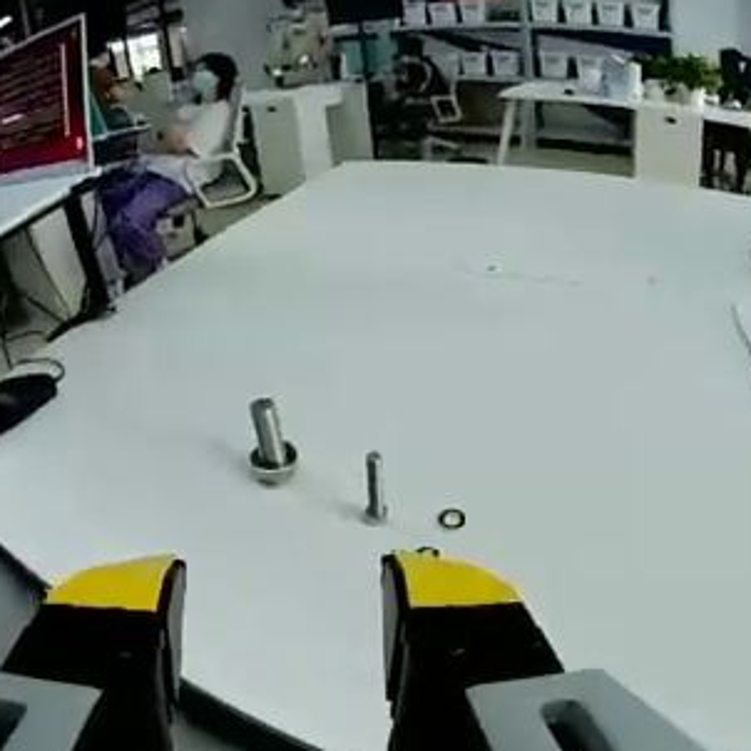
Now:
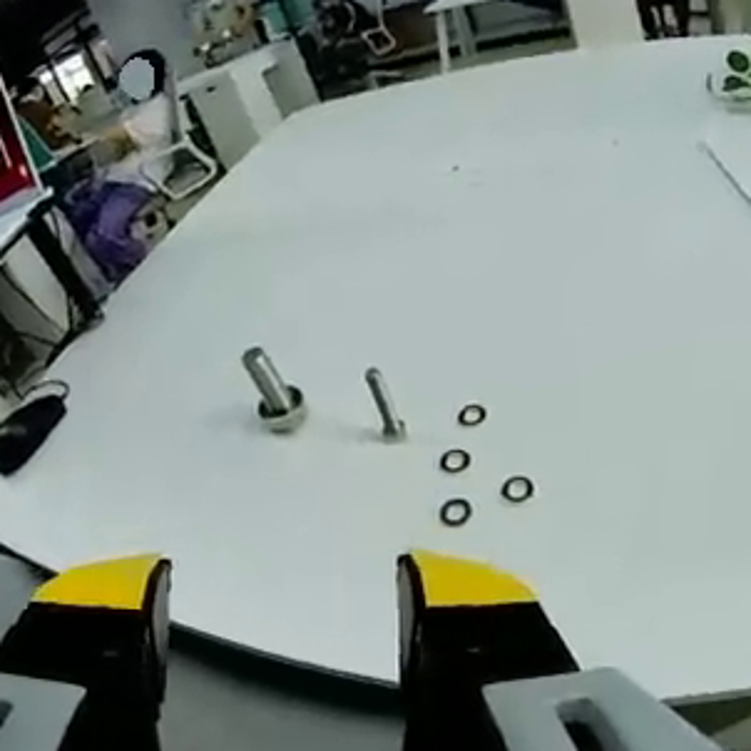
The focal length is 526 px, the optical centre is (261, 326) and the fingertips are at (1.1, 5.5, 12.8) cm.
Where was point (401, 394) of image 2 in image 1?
[391, 481]
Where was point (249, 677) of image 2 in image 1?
[208, 728]
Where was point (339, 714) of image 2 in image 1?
out of view
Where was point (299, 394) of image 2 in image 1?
[293, 452]
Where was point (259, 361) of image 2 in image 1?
[267, 413]
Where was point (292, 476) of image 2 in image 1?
[273, 529]
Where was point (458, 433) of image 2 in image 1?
[435, 532]
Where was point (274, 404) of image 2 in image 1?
[268, 455]
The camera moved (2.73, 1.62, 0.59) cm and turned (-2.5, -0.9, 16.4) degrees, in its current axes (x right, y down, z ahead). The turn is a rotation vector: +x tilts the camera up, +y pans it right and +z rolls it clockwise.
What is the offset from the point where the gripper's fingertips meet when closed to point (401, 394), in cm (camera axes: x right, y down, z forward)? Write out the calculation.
Same point in image 1: (391, 481)
Lens distortion: too large to triangulate
Depth ≈ 37.2 cm
Right of the camera ≈ 10.2 cm
Down from the camera ≈ 4.9 cm
Offset = (right, down, depth) − fingertips = (10.2, 4.9, 37.2) − (1.1, 5.5, 12.8) = (9.1, -0.6, 24.4) cm
Between the fingers? no
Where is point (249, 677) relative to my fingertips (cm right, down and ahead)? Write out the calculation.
Same point in image 1: (208, 728)
Lens distortion: too large to triangulate
Depth ≈ 25.1 cm
Right of the camera ≈ -0.7 cm
Down from the camera ≈ 20.0 cm
Offset = (right, down, depth) − fingertips = (-0.7, 20.0, 25.1) − (1.1, 5.5, 12.8) = (-1.8, 14.5, 12.3) cm
Between the fingers? no
